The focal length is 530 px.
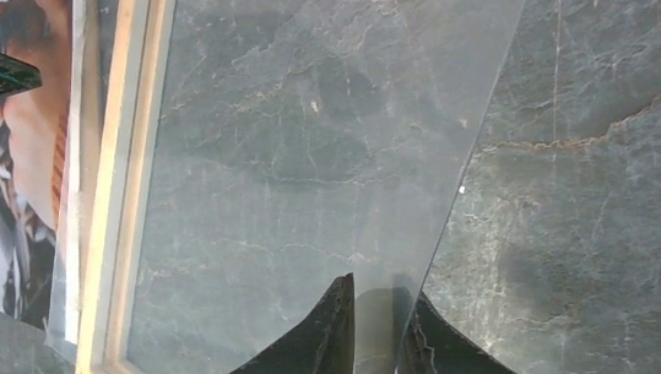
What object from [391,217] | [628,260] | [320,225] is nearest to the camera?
[628,260]

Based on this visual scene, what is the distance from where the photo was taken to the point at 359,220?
0.725 ft

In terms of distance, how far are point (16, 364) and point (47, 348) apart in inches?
2.25

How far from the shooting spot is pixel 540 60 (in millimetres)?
176

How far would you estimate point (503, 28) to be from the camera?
18.4 cm

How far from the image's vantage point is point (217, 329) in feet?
0.91

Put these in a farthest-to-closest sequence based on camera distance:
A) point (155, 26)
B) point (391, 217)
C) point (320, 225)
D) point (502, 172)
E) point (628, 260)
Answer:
point (155, 26) > point (320, 225) > point (391, 217) > point (502, 172) > point (628, 260)

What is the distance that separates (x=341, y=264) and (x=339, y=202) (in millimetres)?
26

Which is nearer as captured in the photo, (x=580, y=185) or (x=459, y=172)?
(x=580, y=185)

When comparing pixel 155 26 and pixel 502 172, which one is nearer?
pixel 502 172

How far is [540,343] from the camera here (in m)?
0.17

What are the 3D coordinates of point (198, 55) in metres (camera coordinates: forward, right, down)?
(0.292, -0.068, -0.068)

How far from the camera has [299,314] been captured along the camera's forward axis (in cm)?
24.1

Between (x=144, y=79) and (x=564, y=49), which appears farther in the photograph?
(x=144, y=79)

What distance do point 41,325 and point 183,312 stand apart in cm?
16.1

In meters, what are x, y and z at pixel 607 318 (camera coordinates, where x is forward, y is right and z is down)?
(0.158, 0.088, 0.041)

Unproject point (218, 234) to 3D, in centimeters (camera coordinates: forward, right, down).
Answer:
(27.7, -5.6, 2.5)

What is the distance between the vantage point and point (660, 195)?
15.0 cm

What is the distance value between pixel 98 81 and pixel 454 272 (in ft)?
0.87

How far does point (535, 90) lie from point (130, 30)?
0.22 meters

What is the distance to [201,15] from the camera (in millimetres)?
290

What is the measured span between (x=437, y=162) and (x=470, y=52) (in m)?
0.04

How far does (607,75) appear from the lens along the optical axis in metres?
0.16
